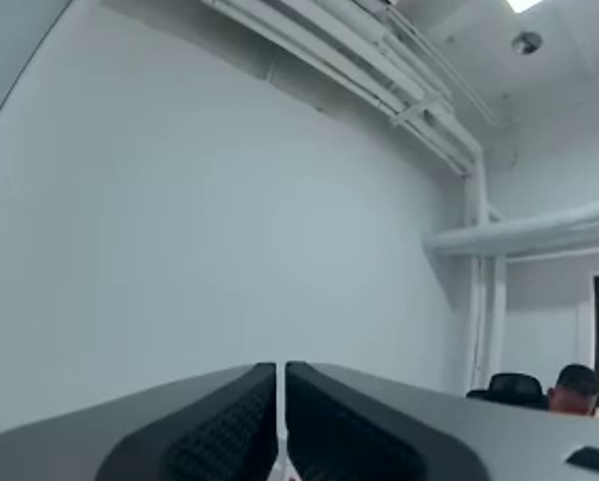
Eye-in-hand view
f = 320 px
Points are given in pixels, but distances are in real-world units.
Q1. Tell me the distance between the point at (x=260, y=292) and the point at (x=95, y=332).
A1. It's about 0.764m.

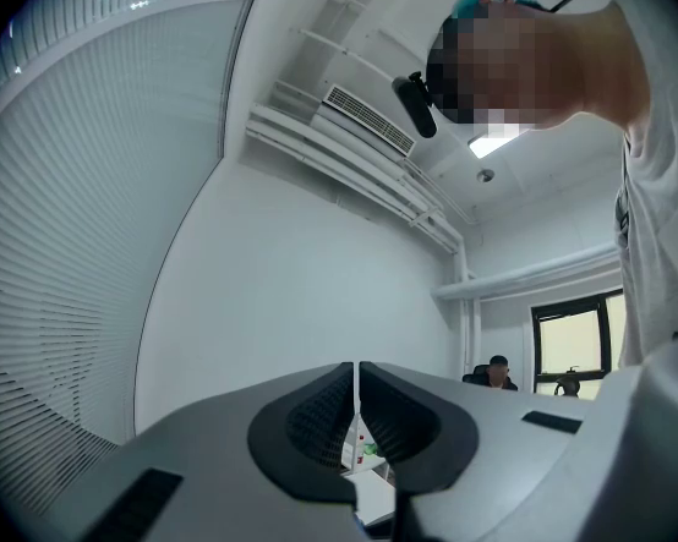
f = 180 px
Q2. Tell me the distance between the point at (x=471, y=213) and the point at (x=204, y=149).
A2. It's about 3.114m.

